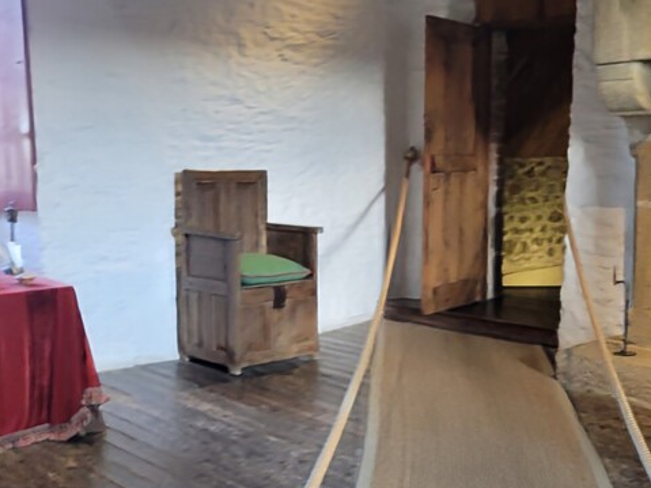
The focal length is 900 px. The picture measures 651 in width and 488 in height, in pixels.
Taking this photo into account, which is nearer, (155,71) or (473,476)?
(473,476)

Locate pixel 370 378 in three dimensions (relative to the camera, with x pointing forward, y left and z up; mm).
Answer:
(4771, -242, -722)

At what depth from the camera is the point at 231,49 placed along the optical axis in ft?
18.0

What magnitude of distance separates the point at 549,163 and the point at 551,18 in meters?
1.70

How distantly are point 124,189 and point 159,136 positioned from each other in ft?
1.25

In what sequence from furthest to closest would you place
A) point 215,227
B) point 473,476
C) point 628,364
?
1. point 215,227
2. point 628,364
3. point 473,476

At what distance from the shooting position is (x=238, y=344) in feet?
15.8

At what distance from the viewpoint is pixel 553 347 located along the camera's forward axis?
5452 mm

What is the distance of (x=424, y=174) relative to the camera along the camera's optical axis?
19.7 ft

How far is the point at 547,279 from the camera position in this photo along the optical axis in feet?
25.2

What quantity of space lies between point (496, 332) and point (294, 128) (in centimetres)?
187

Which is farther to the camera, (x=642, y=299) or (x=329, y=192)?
(x=329, y=192)

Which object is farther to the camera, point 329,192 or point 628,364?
point 329,192

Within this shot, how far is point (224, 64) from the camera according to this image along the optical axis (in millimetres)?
5457

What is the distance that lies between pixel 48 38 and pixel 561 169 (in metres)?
4.32

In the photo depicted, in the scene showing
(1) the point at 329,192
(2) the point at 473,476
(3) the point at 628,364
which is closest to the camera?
(2) the point at 473,476

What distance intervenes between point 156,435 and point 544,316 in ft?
10.7

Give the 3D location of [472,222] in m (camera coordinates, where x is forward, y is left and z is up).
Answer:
(6.51, -1.07, 0.16)

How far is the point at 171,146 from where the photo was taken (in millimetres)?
5221

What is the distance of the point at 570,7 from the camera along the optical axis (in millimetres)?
5745

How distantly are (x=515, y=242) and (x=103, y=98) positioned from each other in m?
3.77

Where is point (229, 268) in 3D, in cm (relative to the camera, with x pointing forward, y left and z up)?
(476, 50, -13)

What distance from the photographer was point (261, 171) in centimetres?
519
